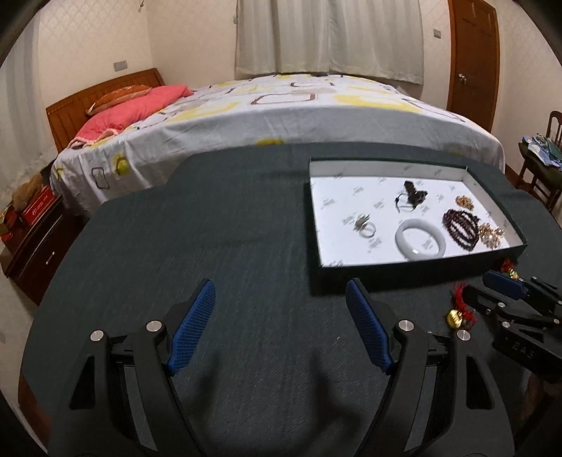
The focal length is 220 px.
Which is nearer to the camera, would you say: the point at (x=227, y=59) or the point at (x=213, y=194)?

point at (x=213, y=194)

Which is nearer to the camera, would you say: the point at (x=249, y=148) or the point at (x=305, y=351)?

point at (x=305, y=351)

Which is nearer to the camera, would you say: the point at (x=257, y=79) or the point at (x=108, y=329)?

point at (x=108, y=329)

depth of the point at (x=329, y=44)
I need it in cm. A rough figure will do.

127

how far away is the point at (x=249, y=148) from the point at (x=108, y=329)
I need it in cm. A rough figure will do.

48

